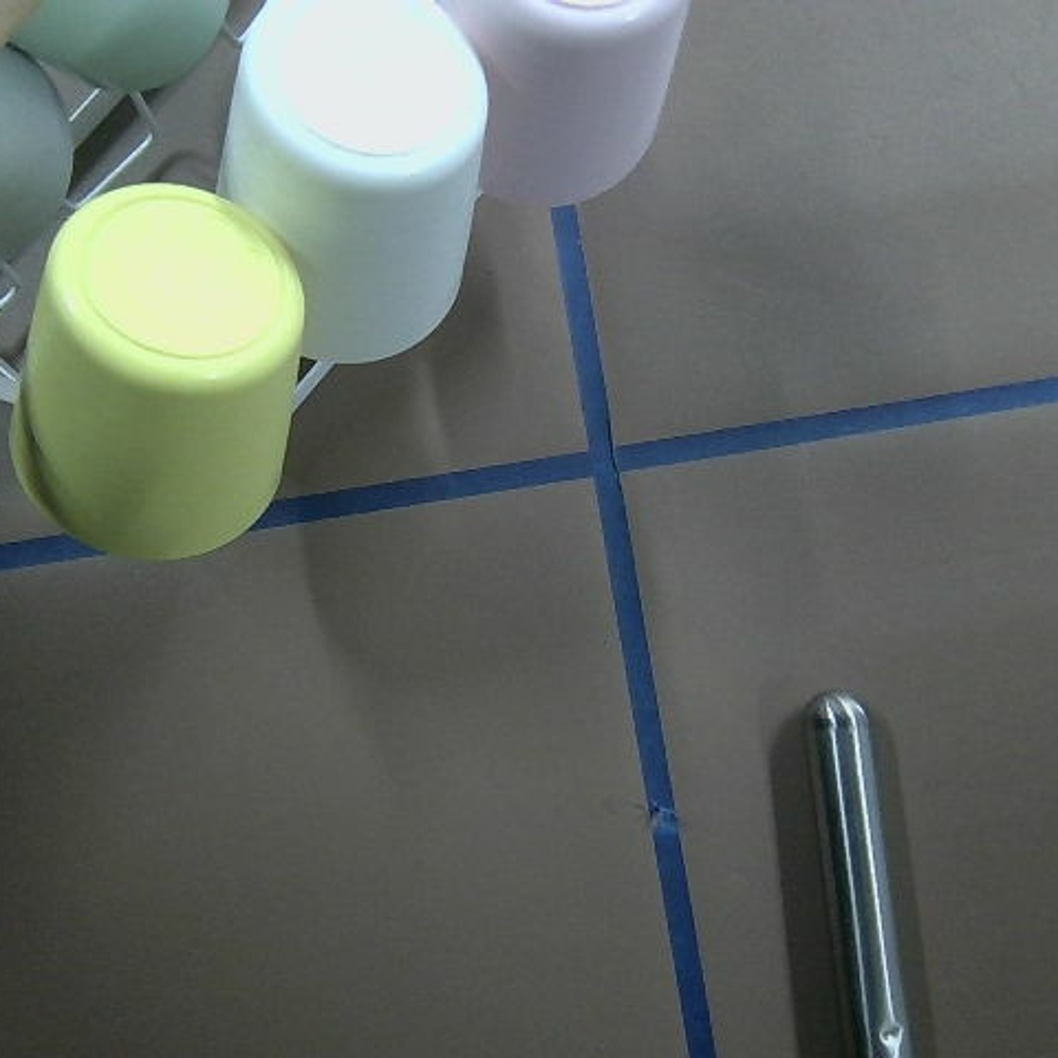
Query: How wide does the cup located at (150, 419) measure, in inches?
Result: 2.4 in
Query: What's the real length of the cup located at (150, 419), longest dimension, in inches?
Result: close to 3.8 in
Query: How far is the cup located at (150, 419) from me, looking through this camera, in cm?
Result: Approximately 23.3 cm.
